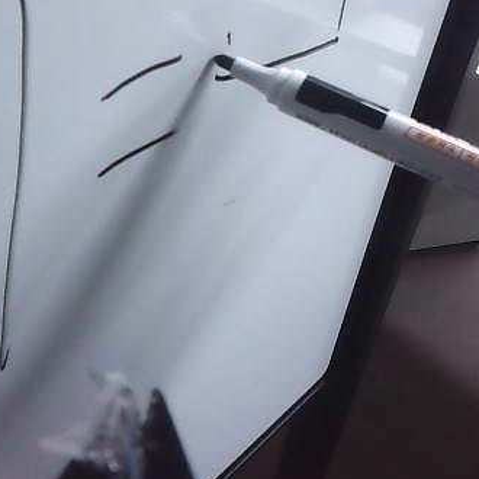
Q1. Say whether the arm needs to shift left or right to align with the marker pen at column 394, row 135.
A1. Right, that's it.

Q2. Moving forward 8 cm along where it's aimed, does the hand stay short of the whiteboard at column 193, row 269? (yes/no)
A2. yes

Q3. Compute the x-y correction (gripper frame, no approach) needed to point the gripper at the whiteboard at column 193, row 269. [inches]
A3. Move 0.2 in to the right and 4.0 in down.

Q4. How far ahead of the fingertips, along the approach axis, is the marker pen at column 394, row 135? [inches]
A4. About 4.6 in.

